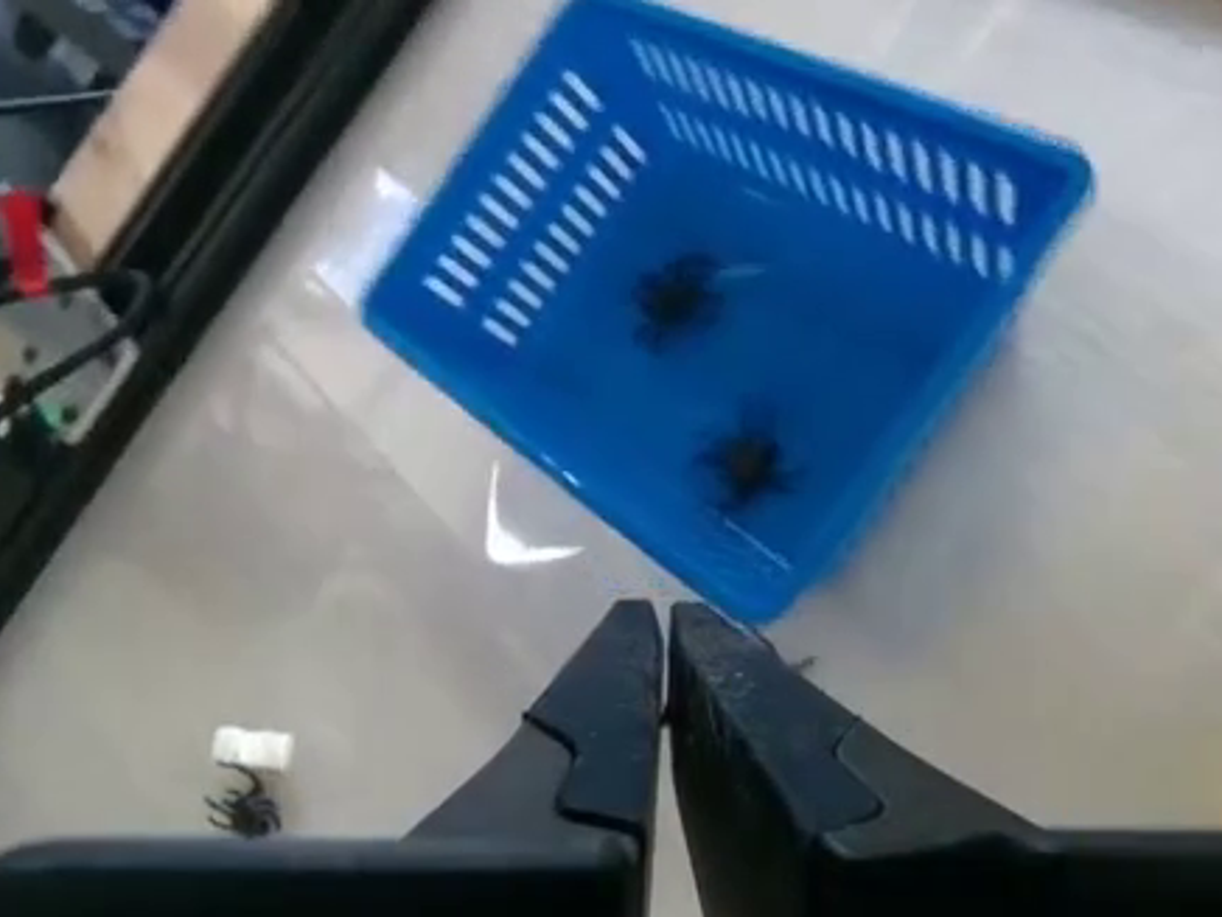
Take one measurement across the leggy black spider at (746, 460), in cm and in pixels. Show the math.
Physical span: about 2.0 cm
Edges: (715, 475), (781, 445)
Apparent span = sqrt((781 - 715)^2 + (475 - 445)^2) = 72 px
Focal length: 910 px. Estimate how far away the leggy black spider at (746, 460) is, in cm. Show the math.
Depth = focal length * physical span / apparent span = 910 * 2.0 / 72 = 25.3 cm
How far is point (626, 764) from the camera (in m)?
0.068
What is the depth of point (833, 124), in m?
0.217
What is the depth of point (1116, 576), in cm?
20.3
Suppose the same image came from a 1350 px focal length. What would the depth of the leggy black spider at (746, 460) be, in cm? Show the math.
Depth = focal length * physical span / apparent span = 1350 * 2.0 / 72 = 37.5 cm
